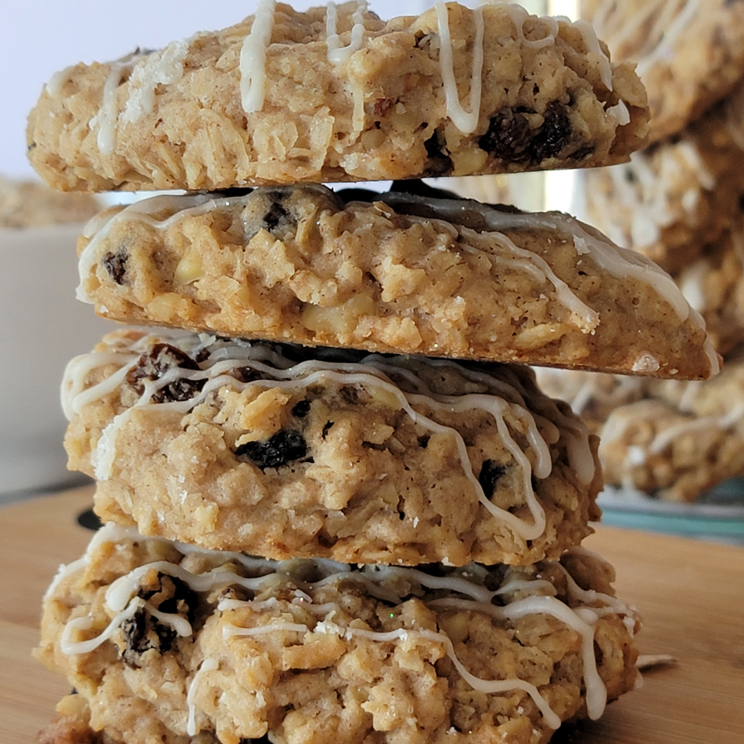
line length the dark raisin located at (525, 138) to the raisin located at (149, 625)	0.076 meters
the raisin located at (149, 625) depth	0.182 meters
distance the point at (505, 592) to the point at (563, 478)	0.017 meters
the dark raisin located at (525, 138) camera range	0.162 meters
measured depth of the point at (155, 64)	0.168 meters
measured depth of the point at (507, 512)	0.173 meters
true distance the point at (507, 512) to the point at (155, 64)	0.067 meters
